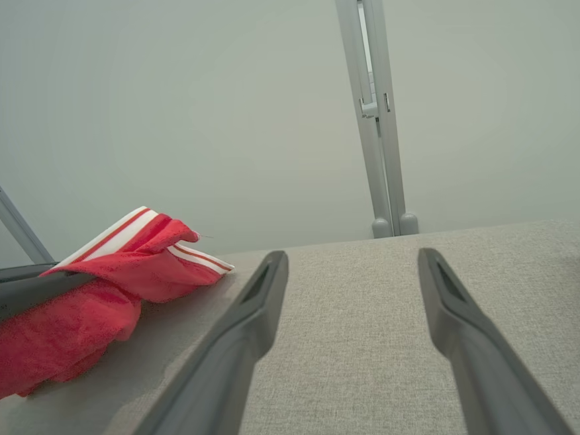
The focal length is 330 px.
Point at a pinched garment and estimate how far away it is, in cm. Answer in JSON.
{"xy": [96, 287], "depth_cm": 25.4}
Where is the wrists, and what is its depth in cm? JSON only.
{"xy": [235, 353], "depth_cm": 7.2}
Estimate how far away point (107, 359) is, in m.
0.324
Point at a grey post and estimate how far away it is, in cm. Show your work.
Location: (386, 129)
Edges: (355, 118), (394, 111)
Span in pixels = √((394 − 355)² + (118 − 111)²) = 40 px
True span ≈ 7.9 cm
Depth = focal length × true span / span in pixels = 330 × 7.9 / 40 = 65.2 cm
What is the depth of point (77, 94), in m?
0.688
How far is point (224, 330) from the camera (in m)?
0.077
